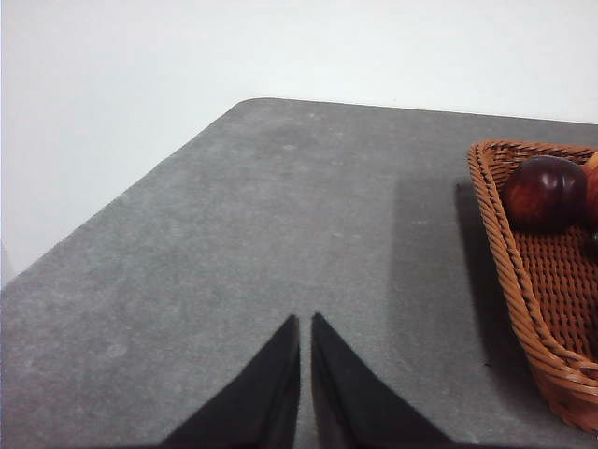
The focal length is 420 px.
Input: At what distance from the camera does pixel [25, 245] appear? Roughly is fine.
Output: 913 millimetres
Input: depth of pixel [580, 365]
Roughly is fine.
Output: 182 millimetres
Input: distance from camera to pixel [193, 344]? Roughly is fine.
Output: 266 millimetres
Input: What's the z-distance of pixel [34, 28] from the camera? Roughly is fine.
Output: 747 millimetres
